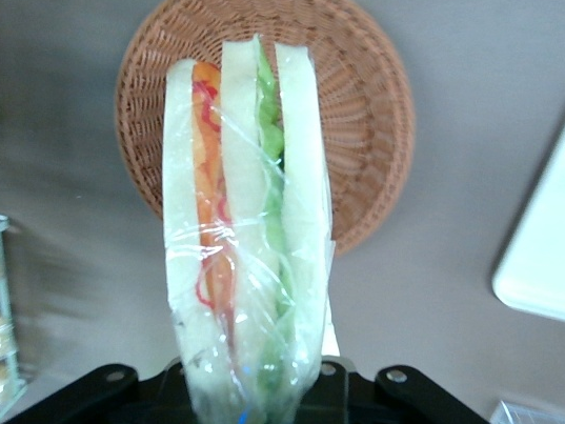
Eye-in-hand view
Work out how far the sandwich seen at (x=246, y=229) is from the camera's viewpoint. Use mm. 108 millimetres
depth from camera for the spot at pixel (x=5, y=141)
Use mm. 506 millimetres
Which of the spot at pixel (x=204, y=348) or the spot at pixel (x=236, y=77) is the shorter distance from the camera? The spot at pixel (x=204, y=348)
Please report the distance between the lens and the spot at pixel (x=320, y=307). Use mm. 108 millimetres
is the spot at pixel (x=350, y=406) closer than 200 millimetres to the camera
Return a boolean. True
Range to the spot at pixel (x=4, y=5), in mm? 441 millimetres
